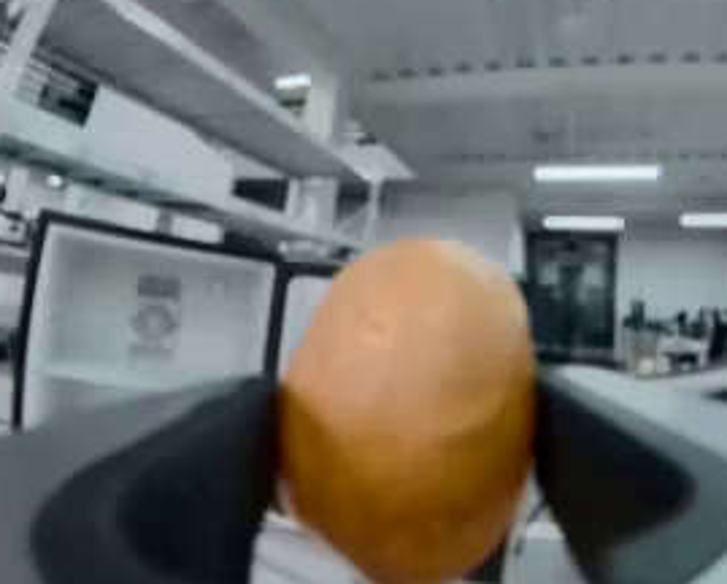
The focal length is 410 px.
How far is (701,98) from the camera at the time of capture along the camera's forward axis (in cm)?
230.1

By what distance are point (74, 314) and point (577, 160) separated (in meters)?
4.460

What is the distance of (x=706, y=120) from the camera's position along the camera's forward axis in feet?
8.450

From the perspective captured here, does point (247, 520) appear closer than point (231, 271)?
Yes

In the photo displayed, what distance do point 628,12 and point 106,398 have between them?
2798mm

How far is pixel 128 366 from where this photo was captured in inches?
30.41

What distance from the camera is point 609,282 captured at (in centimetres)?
479.5

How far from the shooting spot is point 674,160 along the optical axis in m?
3.393

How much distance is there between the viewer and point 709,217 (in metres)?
4.044

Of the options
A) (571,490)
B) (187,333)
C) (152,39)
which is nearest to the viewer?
(571,490)

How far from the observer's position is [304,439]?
0.117 meters

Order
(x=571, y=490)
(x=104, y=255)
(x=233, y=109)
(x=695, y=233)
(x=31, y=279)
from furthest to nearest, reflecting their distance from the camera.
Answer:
(x=695, y=233)
(x=233, y=109)
(x=104, y=255)
(x=31, y=279)
(x=571, y=490)

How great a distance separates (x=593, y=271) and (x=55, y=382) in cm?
548.1

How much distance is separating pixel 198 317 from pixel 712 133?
4.246m

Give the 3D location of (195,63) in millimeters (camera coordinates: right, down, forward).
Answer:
(-554, -695, 1117)

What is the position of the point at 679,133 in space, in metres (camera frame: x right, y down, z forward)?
(2.922, -1.299, 2.918)

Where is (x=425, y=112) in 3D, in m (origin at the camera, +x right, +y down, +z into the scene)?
(0.548, -1.584, 3.346)

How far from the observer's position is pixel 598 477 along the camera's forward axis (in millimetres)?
92

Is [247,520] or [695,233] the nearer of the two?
[247,520]

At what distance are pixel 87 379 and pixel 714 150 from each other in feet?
15.984

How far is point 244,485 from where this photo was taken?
111 mm

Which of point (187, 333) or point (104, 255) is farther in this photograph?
point (187, 333)

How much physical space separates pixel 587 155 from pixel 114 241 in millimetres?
4405
